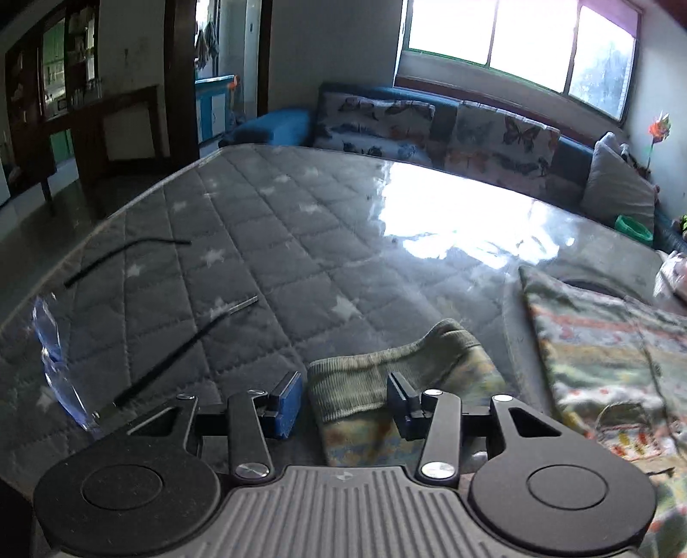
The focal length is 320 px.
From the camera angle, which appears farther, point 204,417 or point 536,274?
point 536,274

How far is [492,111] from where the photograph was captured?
1.353 m

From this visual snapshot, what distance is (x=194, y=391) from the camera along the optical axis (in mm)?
162

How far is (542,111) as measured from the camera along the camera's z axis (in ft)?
5.885

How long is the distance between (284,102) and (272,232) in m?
1.856

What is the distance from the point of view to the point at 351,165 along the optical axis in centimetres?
45.4

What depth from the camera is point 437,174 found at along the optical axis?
0.468 meters

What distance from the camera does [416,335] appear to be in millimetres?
211

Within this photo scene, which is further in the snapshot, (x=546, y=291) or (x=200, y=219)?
(x=200, y=219)

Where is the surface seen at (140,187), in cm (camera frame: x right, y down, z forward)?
(-159.2, -88.9, 198.8)

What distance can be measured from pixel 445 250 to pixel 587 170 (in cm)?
191.8

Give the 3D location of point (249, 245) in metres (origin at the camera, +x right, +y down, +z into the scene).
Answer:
(-0.085, -0.050, 0.271)

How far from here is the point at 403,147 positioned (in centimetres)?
144.7

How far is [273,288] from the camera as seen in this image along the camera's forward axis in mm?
233

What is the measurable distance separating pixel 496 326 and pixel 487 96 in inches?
83.96

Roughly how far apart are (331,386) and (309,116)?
1.668 m

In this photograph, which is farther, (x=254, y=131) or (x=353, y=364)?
(x=254, y=131)

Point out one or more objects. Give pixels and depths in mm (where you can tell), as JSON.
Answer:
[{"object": "clear plastic scrap", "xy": [56, 368]}, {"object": "ribbed green cuff", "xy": [386, 356], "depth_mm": 183}, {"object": "quilted grey table", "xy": [300, 257], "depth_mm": 264}]
